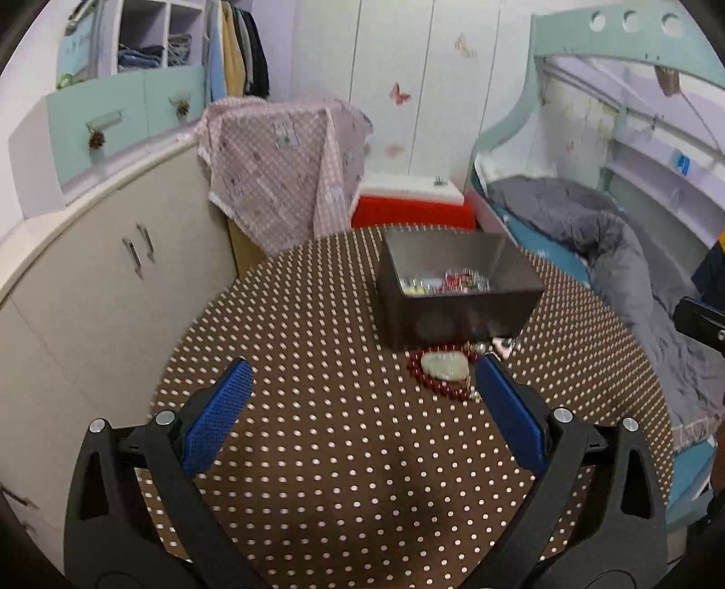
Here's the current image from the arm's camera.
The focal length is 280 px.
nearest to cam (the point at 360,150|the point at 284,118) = The point at 284,118.
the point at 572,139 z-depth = 1320 millimetres.
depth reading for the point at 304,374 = 210 millimetres.
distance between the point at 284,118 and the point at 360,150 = 559 millimetres.
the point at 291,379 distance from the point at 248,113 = 918 millimetres.
